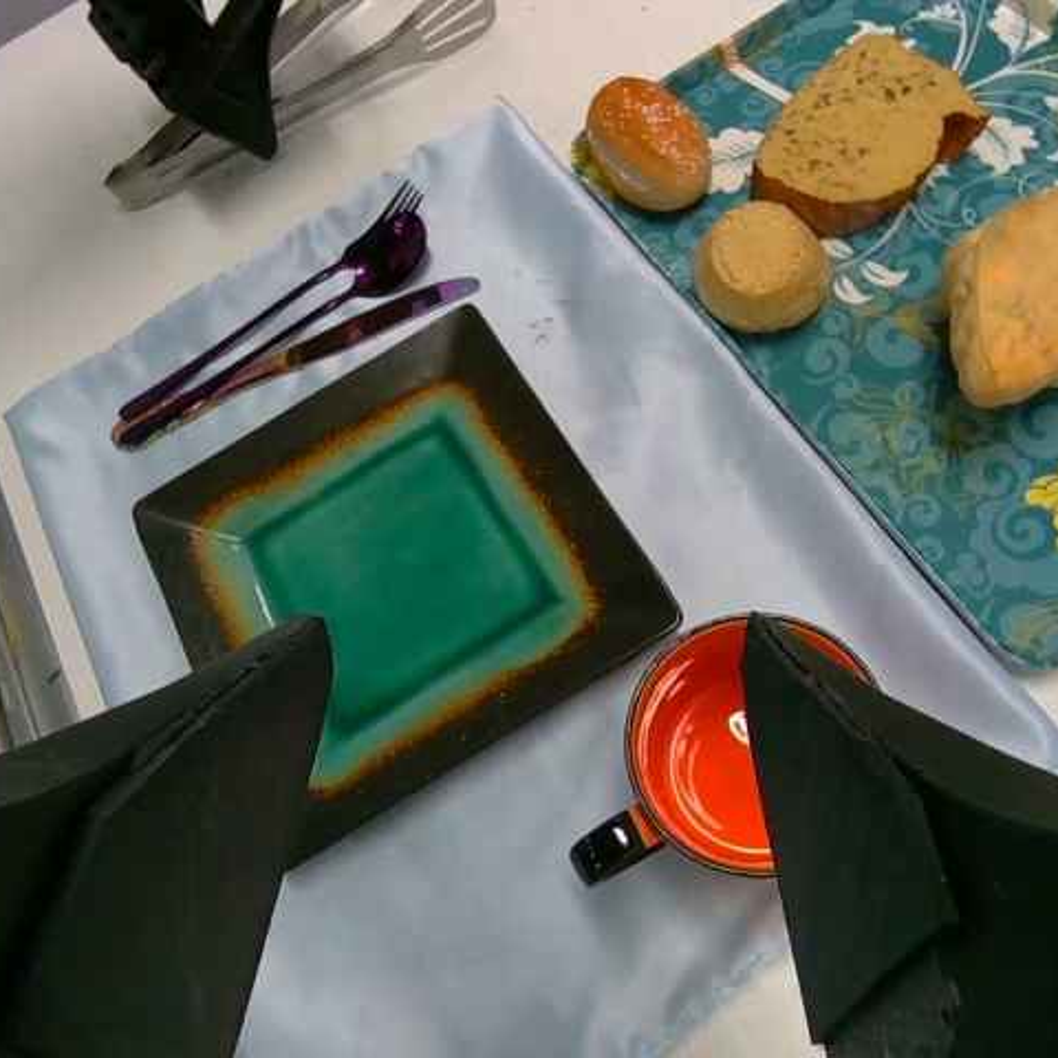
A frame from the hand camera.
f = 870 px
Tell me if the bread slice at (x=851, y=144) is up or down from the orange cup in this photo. up
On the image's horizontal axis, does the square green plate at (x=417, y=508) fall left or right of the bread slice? left
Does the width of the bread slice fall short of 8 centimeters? no
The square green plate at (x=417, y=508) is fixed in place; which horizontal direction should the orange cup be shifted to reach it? left
